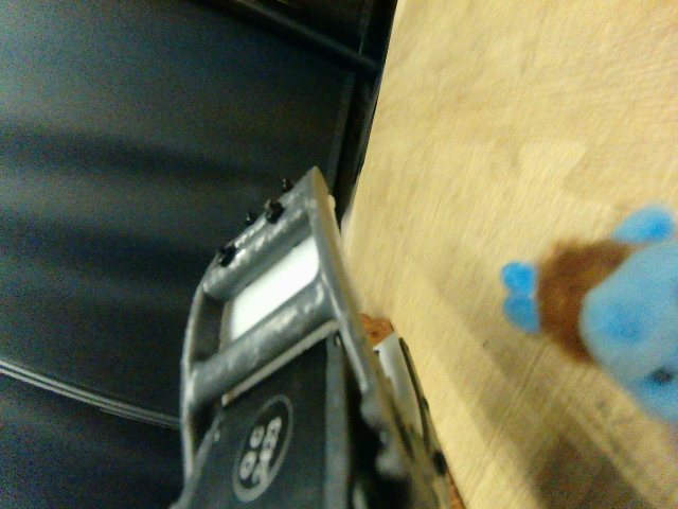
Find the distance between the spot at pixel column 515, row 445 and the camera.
12.6 centimeters
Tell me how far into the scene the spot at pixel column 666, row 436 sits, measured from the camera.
7.7 centimeters
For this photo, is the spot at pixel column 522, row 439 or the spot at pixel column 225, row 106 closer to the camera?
the spot at pixel column 522, row 439
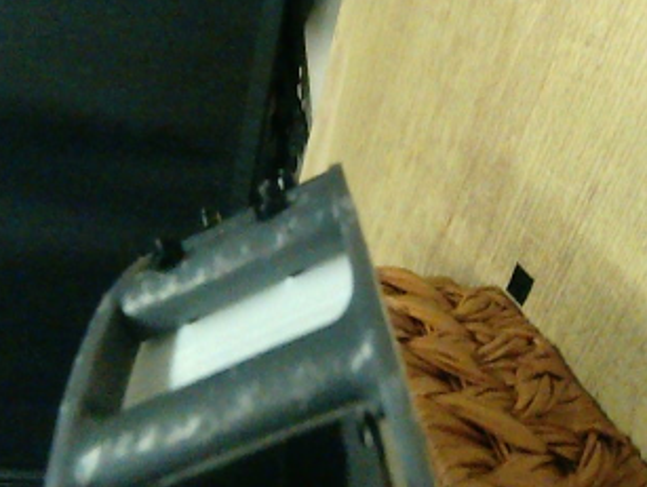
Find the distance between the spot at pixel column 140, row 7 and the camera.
45.3 centimeters
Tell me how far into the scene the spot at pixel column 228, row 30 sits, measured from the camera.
47.5 centimeters
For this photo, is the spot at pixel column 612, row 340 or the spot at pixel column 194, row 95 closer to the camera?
the spot at pixel column 612, row 340
